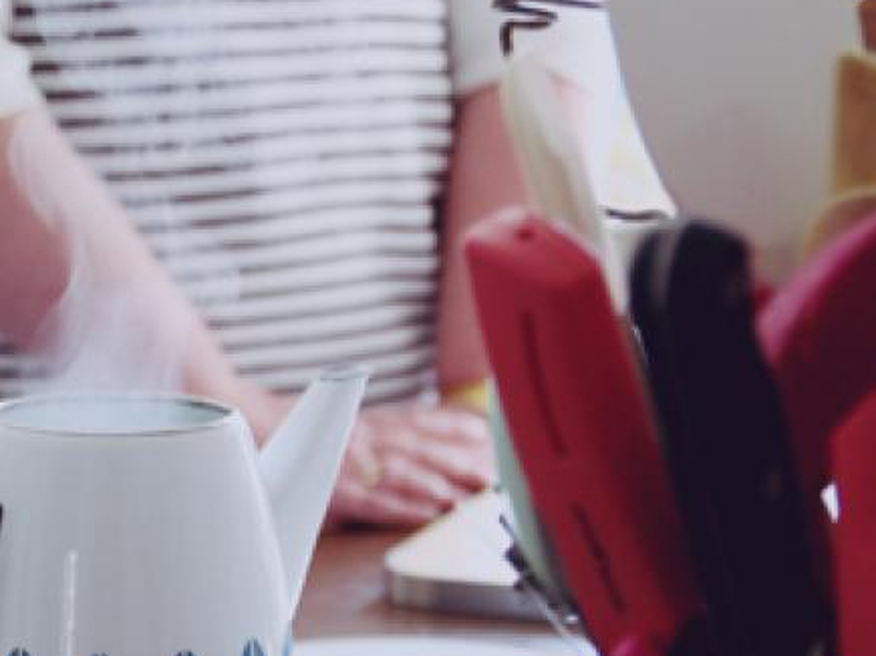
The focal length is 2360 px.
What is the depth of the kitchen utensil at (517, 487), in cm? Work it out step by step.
Edge pixels: (490, 391), (566, 607)
Actual size ≈ 4.9 cm
Size in pixels = √((566 − 490)² + (607 − 391)²) = 229 px
Depth = focal length × actual size ÷ size in pixels = 2360 × 4.9 ÷ 229 = 50.5 cm
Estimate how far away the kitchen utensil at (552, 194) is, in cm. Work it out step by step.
Edge pixels: (545, 66), (607, 294)
Actual size ≈ 4.9 cm
Size in pixels = √((607 − 545)² + (294 − 66)²) = 236 px
Depth = focal length × actual size ÷ size in pixels = 2360 × 4.9 ÷ 236 = 49.0 cm
